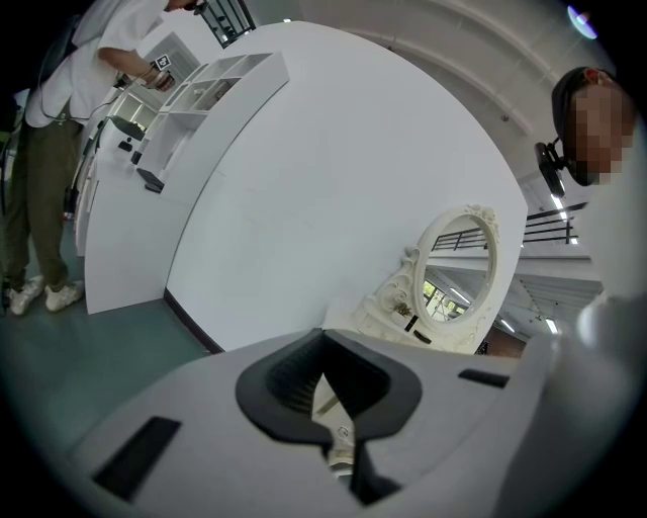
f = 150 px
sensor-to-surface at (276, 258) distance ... 70.9 centimeters.
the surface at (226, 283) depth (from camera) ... 73.9 centimeters.
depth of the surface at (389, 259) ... 65.9 centimeters.
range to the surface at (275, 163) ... 70.8 centimeters.
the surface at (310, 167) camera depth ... 68.9 centimeters.
